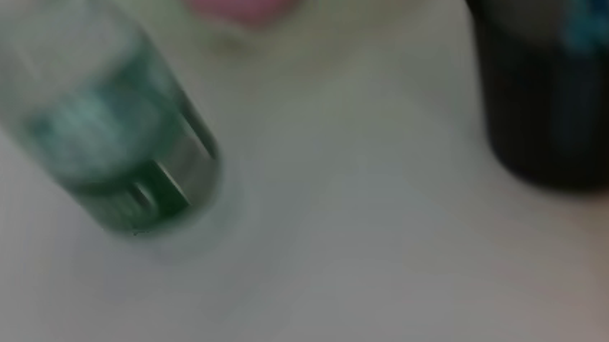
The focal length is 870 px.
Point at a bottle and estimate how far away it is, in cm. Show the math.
Pixel: (75, 81)
Edges: (5, 130), (122, 13)
Apparent size = √((122 − 5)² + (130 − 13)²) = 165 px
True size ≈ 5.8 cm
Distance from the camera = focal length × true size ÷ apparent size = 870 × 5.8 ÷ 165 = 30.6 cm
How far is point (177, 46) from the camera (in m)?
0.44
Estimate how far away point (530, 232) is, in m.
0.34
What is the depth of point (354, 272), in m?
0.34
